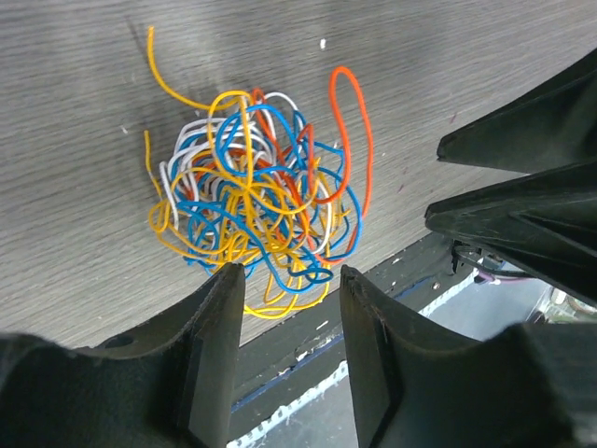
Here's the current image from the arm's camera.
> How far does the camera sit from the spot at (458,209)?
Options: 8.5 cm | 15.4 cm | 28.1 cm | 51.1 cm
15.4 cm
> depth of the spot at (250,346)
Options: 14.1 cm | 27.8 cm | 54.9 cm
27.8 cm
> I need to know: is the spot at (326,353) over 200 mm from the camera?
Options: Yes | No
Yes
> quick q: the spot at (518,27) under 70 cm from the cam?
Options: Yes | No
Yes
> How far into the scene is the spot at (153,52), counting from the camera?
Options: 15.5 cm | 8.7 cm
15.5 cm
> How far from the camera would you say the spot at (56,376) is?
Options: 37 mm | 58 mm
37 mm
